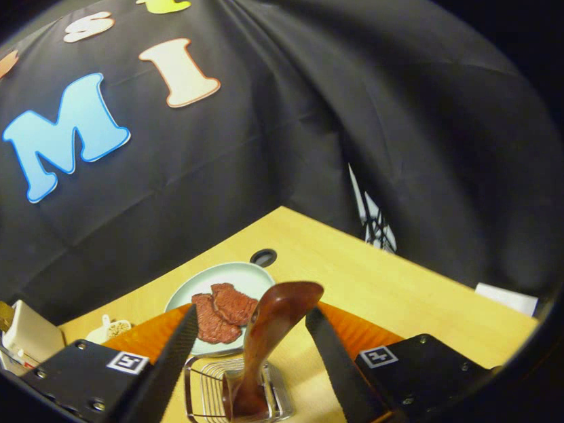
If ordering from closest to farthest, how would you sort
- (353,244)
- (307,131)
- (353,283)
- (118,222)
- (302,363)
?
(302,363), (353,283), (353,244), (118,222), (307,131)

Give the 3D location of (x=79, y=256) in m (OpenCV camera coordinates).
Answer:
(-0.529, 0.136, 0.375)

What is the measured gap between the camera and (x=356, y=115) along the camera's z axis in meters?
0.517

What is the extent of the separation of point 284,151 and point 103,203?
521 mm

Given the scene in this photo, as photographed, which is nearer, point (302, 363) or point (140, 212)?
point (302, 363)

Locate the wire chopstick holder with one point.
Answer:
(209,394)

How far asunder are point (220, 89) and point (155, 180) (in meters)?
0.342

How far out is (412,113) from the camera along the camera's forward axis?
17.33 inches

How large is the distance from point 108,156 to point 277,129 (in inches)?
18.40

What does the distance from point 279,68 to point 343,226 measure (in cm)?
61.9

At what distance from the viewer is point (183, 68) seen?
43.9 centimetres

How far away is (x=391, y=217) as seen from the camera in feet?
1.969

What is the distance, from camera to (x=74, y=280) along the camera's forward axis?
0.363 m

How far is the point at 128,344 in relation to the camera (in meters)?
0.066

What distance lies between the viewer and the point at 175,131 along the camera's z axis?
1.556 feet

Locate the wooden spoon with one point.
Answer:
[270, 333]

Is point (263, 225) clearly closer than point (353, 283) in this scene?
No

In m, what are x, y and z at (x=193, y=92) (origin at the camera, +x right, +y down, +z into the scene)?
(-0.225, -0.374, 0.471)

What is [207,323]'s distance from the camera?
0.851 ft

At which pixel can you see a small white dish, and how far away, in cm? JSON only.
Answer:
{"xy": [110, 327], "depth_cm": 27.0}
